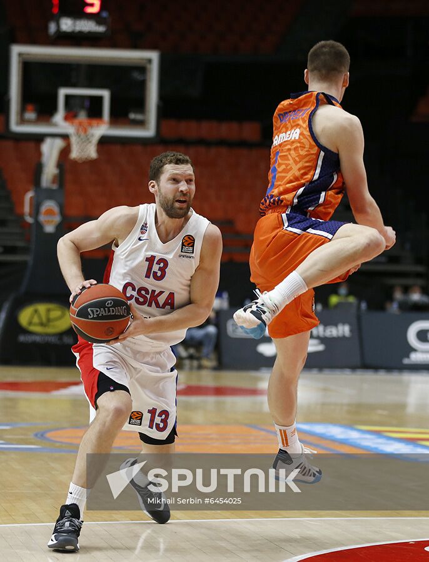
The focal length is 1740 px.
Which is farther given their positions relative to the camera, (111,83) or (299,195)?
(111,83)

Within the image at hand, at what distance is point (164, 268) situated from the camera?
8.91 metres

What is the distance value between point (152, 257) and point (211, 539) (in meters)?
1.52

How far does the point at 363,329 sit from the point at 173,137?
46.9 feet

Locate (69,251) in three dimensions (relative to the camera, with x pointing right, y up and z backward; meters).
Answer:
(-0.72, 0.15, -8.70)

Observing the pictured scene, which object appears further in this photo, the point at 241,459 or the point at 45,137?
the point at 45,137

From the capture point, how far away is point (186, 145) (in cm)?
4416

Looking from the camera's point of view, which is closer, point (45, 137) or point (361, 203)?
point (361, 203)

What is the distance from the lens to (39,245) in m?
29.9

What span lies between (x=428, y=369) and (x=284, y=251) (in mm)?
21985

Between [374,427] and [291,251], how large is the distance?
307 inches

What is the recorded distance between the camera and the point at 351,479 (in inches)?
453

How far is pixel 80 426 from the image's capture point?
1583 cm

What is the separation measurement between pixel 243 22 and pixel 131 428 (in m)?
36.0

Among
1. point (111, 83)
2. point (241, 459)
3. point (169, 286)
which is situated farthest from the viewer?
point (111, 83)

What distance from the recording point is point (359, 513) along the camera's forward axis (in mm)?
9562

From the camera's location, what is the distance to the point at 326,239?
8977mm

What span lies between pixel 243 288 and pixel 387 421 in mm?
19466

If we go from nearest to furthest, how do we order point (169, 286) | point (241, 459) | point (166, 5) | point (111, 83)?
point (169, 286) → point (241, 459) → point (111, 83) → point (166, 5)

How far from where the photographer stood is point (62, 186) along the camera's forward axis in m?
30.5

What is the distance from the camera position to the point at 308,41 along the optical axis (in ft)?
136

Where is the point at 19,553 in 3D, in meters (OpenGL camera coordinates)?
(-0.83, -1.16, -7.42)

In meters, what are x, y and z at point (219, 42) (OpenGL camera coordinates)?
(0.13, 5.90, -43.12)
